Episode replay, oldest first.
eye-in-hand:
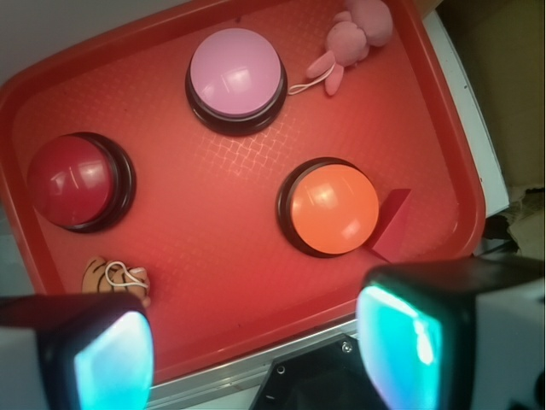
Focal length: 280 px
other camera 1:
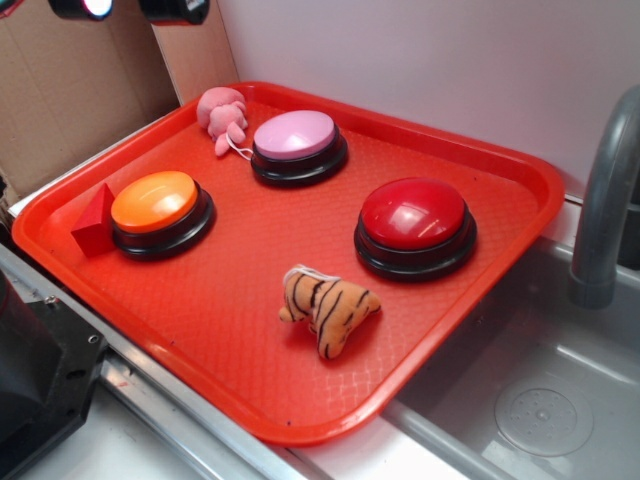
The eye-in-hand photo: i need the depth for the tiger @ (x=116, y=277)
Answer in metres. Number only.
0.219
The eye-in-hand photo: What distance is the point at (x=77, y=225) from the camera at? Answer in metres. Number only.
0.221
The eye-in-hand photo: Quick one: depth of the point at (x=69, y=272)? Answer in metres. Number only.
0.248
